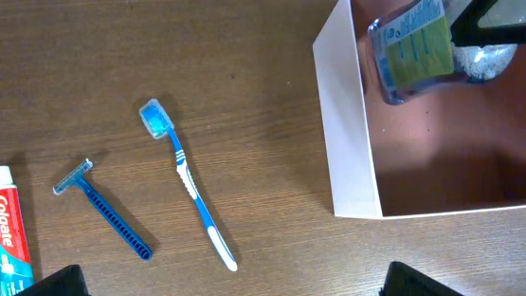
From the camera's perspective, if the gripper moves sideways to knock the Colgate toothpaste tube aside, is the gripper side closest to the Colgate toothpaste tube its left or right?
left
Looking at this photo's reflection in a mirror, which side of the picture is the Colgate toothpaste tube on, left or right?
right
